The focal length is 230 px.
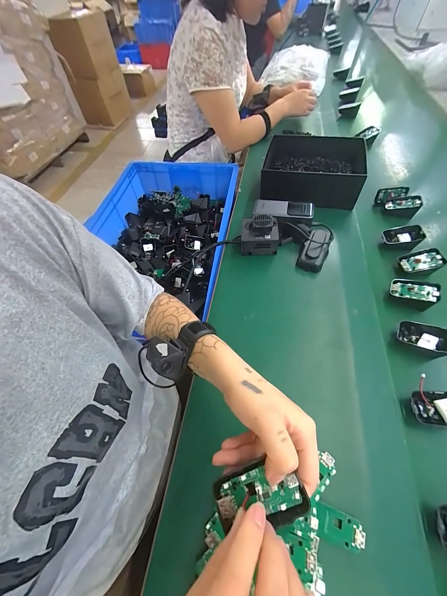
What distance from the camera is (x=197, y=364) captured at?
0.281 meters

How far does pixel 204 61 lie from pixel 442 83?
110.9 centimetres

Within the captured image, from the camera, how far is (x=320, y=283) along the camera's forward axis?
0.458 meters

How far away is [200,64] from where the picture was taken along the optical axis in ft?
2.163

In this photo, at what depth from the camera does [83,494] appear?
230 millimetres

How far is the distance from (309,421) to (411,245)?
0.460 meters

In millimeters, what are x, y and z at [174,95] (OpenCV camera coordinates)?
(-164, -677, 772)

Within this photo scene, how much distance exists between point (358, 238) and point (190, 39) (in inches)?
27.39

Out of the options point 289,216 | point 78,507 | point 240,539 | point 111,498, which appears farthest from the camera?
point 289,216

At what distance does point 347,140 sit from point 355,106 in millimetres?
445

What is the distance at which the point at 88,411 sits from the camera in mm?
218

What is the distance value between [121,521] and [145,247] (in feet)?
2.096

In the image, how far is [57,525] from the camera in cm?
19.8

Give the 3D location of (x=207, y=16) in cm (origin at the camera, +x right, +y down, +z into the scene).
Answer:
(-4.4, -76.8, 63.1)

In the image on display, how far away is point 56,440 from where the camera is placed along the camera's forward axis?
0.642 ft

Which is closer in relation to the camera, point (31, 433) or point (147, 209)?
point (31, 433)

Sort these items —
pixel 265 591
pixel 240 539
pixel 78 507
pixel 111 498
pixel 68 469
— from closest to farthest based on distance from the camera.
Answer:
pixel 265 591 < pixel 240 539 < pixel 68 469 < pixel 78 507 < pixel 111 498

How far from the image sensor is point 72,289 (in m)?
0.223

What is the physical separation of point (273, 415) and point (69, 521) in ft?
0.696

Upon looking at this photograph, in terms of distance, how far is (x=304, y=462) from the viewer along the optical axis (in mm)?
196

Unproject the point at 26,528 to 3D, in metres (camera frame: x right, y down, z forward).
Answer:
(-0.144, 0.168, 0.169)

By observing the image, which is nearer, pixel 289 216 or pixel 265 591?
pixel 265 591

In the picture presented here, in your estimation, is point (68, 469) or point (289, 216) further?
point (289, 216)
